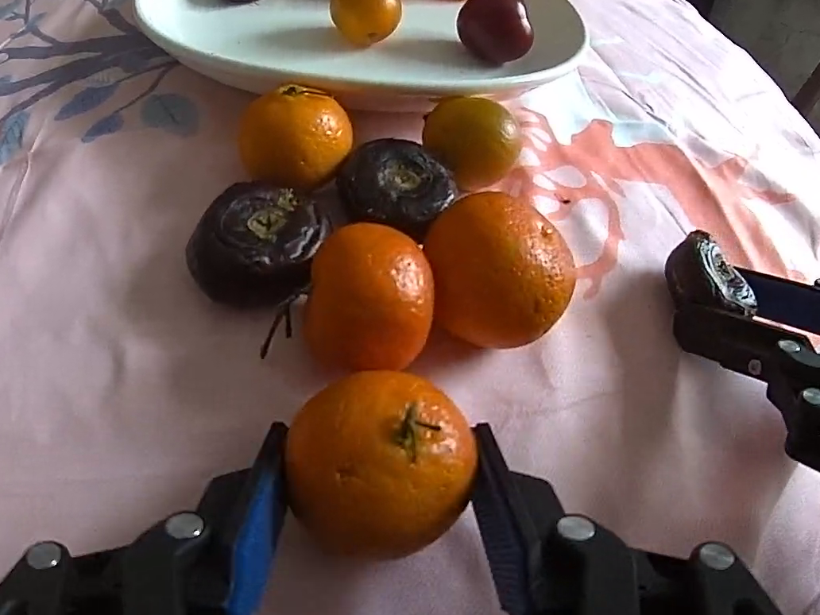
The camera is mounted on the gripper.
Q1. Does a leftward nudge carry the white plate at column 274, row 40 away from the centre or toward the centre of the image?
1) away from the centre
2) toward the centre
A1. 1

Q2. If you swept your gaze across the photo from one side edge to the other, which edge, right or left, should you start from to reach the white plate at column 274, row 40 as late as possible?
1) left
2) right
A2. 2

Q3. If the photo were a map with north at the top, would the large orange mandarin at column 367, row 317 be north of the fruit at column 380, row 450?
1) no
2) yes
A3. 2

